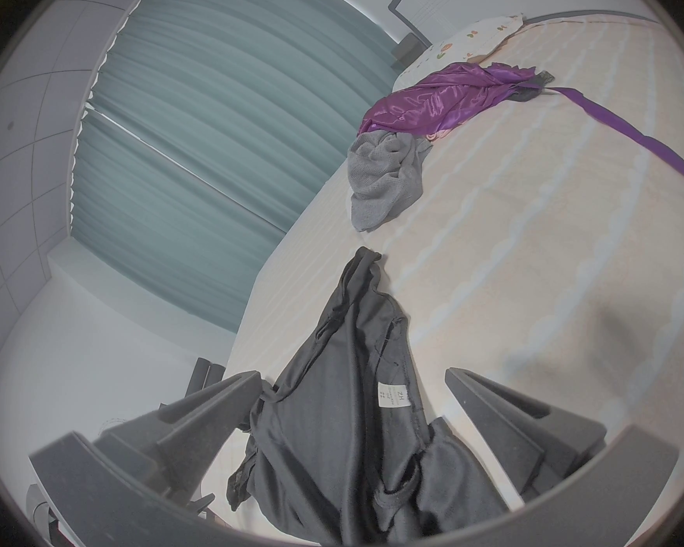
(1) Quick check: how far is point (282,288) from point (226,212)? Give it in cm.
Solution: 125.7 cm
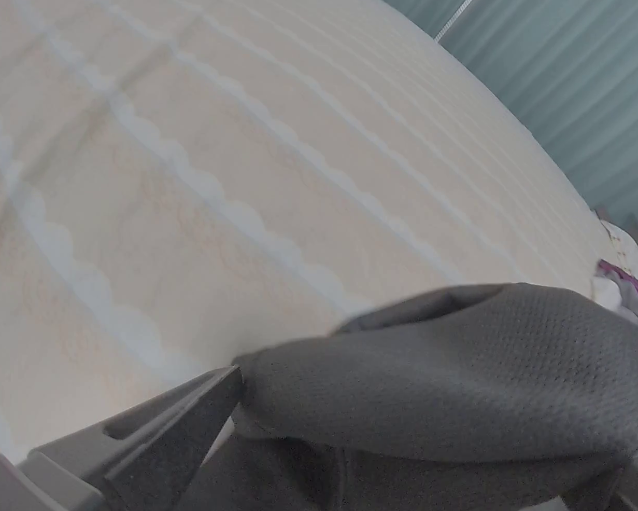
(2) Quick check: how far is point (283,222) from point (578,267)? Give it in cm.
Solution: 54.9 cm
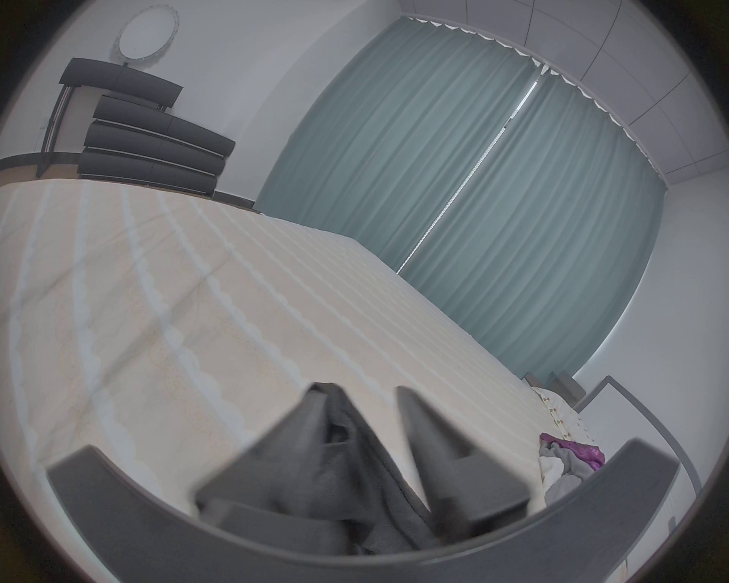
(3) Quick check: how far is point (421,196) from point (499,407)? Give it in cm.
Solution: 132.7 cm
